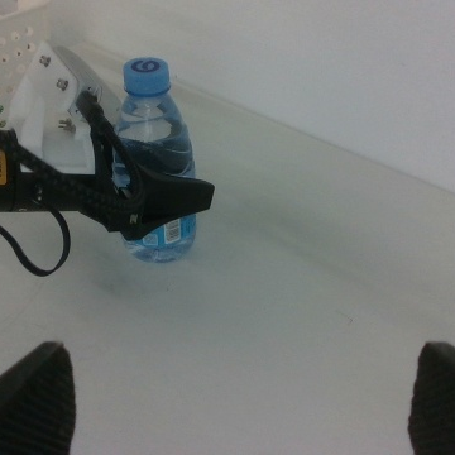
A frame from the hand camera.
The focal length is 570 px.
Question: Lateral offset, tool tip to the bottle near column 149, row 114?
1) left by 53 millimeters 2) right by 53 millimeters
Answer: 1

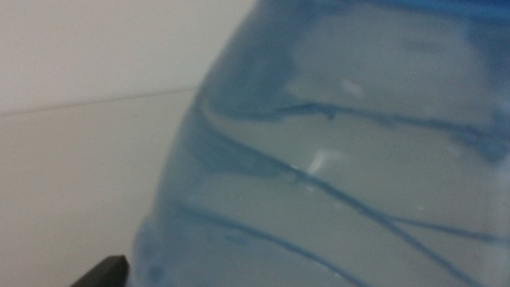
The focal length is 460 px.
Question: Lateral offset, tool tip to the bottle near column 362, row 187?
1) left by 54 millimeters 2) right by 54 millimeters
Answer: 2

